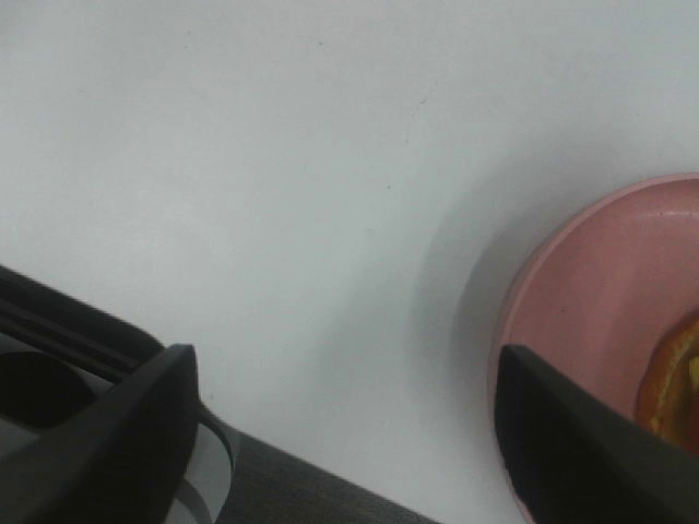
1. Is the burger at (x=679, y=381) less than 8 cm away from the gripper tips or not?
No.
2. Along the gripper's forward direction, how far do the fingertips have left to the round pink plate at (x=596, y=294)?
14.4 cm.
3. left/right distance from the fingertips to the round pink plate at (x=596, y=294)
Right: 12.7 cm.
